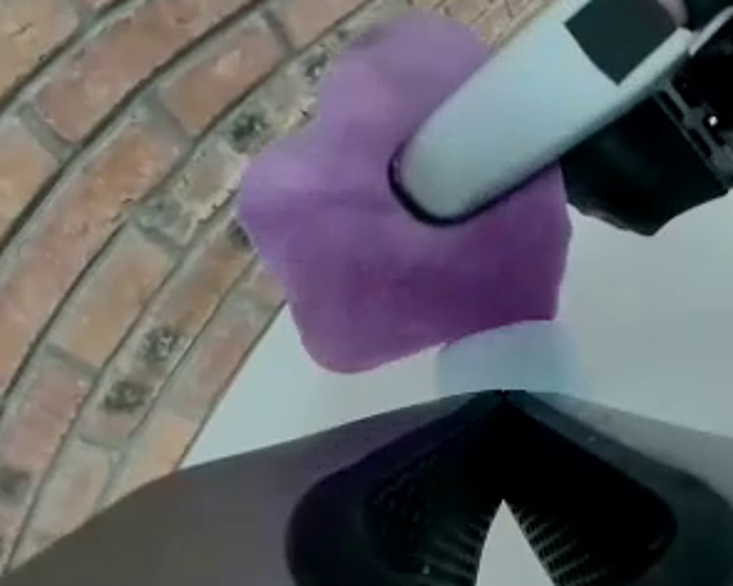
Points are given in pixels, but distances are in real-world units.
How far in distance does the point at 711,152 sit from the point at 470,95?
0.338 feet

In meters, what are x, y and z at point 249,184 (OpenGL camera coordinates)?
(-0.034, 0.029, -0.107)

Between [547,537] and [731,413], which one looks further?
[731,413]

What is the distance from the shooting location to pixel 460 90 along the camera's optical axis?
91 mm

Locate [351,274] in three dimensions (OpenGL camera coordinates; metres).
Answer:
(-0.005, 0.006, -0.120)

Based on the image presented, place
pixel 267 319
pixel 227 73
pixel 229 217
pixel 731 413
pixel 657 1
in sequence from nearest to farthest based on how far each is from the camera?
1. pixel 657 1
2. pixel 731 413
3. pixel 227 73
4. pixel 229 217
5. pixel 267 319

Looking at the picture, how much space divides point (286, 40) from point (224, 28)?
6.2 centimetres

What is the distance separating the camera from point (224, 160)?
322 mm

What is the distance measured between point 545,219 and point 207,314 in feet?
1.097

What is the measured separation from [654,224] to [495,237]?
75 mm

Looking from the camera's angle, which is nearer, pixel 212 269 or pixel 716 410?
pixel 716 410

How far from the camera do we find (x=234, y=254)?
1.199 ft

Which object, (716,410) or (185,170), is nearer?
(716,410)

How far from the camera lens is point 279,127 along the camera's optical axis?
34.4 cm

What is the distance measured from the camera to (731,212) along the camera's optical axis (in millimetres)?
240

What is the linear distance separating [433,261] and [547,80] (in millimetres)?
62

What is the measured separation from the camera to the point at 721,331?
22.0 centimetres

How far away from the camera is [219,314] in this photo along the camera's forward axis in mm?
377

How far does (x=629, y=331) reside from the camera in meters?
0.260

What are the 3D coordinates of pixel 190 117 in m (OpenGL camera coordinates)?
(-0.148, 0.131, -0.287)

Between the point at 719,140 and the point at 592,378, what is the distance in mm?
221

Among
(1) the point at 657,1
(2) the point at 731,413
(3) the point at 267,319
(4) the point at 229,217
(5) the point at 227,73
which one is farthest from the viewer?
(3) the point at 267,319

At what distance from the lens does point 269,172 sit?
0.385 ft
